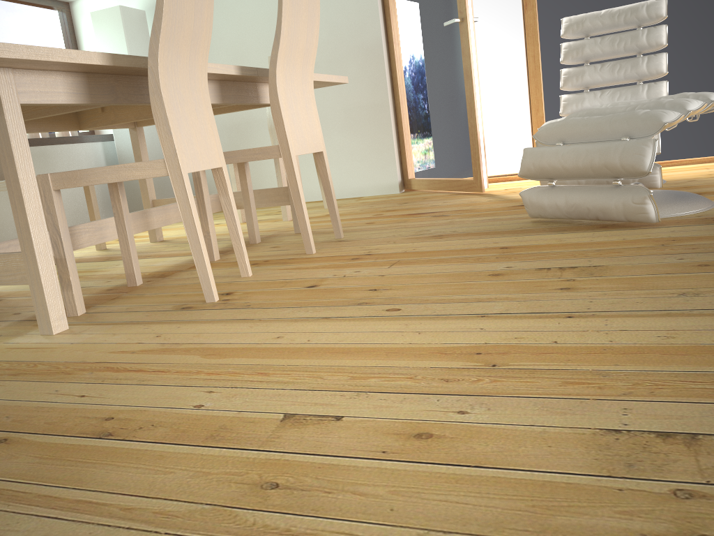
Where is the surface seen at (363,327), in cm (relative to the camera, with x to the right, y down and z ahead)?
(2, 18, 142)

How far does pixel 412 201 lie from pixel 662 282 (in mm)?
2399

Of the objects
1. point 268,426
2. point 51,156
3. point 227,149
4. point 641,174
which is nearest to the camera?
point 268,426

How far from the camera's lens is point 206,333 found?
154 cm

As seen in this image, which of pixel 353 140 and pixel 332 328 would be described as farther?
pixel 353 140

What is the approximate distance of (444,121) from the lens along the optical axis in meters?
3.91

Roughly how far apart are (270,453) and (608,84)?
329 cm

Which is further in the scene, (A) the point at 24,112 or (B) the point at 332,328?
(A) the point at 24,112

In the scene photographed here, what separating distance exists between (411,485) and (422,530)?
0.30 ft

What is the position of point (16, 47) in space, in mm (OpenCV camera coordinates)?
(-833, -495, 1512)

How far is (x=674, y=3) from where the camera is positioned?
12.2ft

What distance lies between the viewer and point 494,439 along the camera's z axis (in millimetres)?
849

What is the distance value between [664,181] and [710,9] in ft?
4.16

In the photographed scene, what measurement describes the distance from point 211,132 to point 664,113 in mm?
1545

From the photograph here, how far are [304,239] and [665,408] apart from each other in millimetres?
1714

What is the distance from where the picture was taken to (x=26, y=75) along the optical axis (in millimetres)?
1672

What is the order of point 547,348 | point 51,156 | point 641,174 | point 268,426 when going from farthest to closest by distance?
point 51,156 → point 641,174 → point 547,348 → point 268,426

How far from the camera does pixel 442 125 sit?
3937mm

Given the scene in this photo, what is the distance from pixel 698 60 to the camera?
3.75 metres

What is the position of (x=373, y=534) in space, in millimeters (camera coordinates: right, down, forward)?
(18, 314, 680)

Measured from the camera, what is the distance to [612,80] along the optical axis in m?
3.48

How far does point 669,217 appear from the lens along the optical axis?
2259 mm

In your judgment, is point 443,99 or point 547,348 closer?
point 547,348
